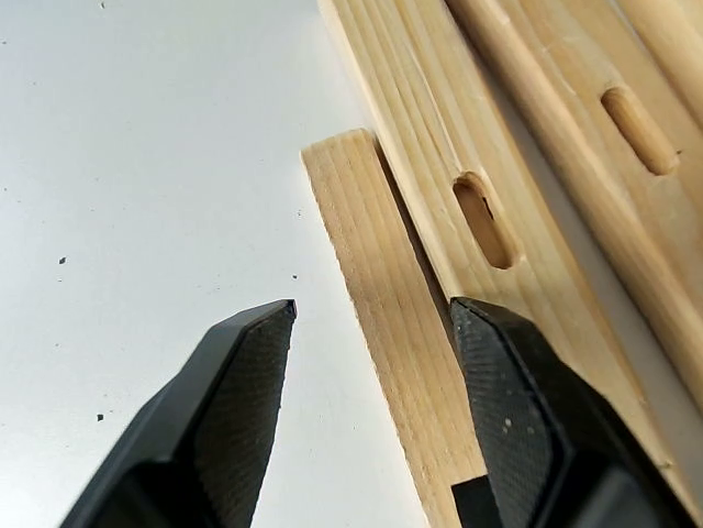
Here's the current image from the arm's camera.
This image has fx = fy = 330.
Operator: How far is point <434, 406> located from the crossbar located at <383, 331> (mm)?
Robot: 28
Operator: Is the crossbar located at <383, 331> less than 50 mm out from the lens?
Robot: no
Operator: Guess how far point <17, 430> is from the lens. (in mm)
Robot: 115
Operator: What's the range from the camera to point <434, 406> (mm)?
Robot: 104
Operator: Range to point <57, 430> (mm)?
Robot: 115
Operator: Let me know the depth of point <482, 202>. (in mm)
Robot: 109
Operator: Depth check: which is nearer the camera, point <267, 157> or point <643, 132>?
Robot: point <643, 132>
